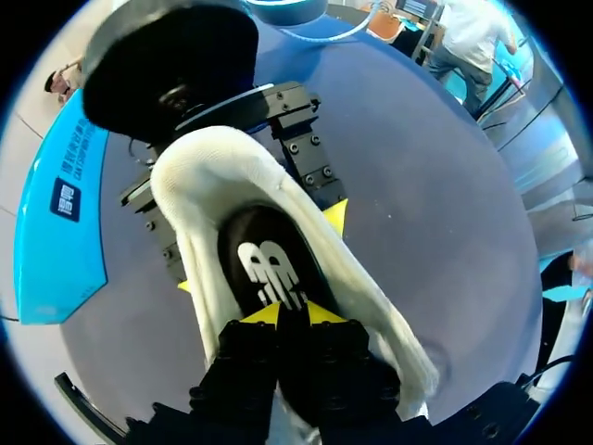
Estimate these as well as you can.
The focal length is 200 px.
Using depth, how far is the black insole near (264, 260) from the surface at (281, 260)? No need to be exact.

0.01 m.

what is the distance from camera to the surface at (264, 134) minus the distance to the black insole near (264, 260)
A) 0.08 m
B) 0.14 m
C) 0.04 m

A

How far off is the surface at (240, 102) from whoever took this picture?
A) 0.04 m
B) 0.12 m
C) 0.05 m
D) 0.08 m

D

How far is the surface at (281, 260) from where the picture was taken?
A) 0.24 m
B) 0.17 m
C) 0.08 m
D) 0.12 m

D

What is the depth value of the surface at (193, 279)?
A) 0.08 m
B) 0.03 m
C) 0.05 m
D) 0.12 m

A

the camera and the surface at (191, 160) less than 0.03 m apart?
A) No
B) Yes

A

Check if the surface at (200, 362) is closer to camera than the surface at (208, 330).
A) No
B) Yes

A

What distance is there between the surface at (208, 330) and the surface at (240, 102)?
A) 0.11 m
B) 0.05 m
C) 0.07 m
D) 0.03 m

A

